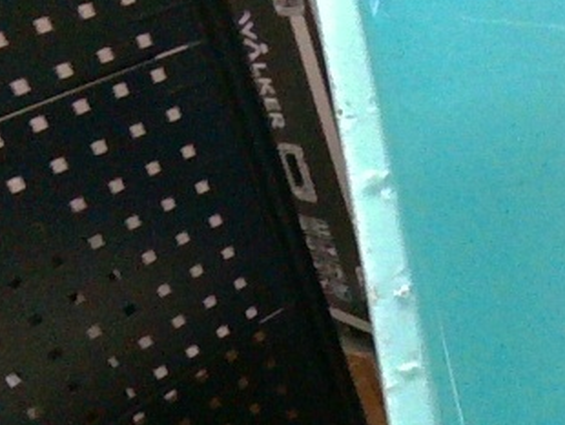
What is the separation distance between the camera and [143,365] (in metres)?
0.718

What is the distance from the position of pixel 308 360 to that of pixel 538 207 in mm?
637

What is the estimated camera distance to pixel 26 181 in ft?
2.107

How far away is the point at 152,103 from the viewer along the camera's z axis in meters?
0.722

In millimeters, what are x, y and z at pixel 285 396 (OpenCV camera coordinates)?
(3, 195, 774)

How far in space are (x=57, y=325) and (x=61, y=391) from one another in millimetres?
61

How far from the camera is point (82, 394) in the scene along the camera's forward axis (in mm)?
696

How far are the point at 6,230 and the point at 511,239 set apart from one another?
0.562 m

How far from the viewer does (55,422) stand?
68.5 centimetres

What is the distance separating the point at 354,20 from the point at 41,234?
24.70 inches

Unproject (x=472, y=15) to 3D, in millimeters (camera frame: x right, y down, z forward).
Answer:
(42, -43, 162)

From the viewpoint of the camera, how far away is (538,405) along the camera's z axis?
0.456 feet

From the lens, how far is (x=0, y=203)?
0.634 meters

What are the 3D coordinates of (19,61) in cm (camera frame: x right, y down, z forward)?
(-20.0, -11.5, 62.5)

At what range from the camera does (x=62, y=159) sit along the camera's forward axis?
660 mm

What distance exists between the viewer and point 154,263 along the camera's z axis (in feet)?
2.405

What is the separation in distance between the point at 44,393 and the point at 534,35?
2.018ft

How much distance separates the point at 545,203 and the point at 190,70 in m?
0.643
